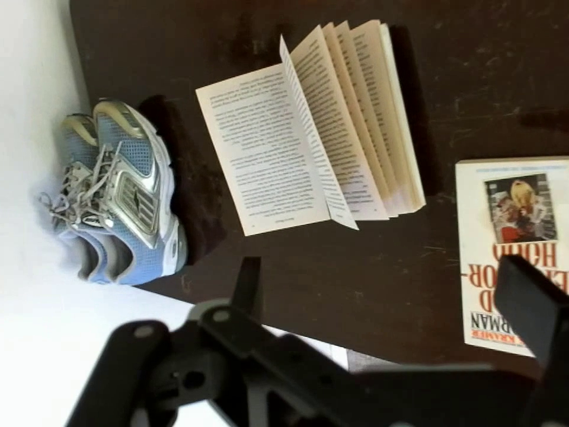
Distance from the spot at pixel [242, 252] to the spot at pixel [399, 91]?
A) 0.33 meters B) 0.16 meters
A
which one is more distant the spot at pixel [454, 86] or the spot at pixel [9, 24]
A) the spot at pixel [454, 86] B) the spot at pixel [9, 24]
B
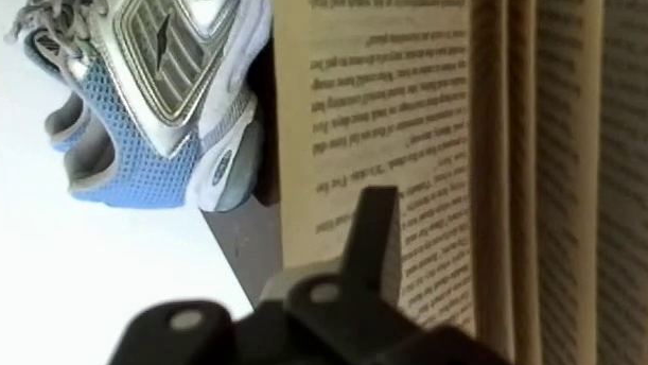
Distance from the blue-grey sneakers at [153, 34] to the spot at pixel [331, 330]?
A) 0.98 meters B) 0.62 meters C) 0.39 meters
C
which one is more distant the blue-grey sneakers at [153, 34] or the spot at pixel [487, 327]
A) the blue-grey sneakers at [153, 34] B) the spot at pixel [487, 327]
A
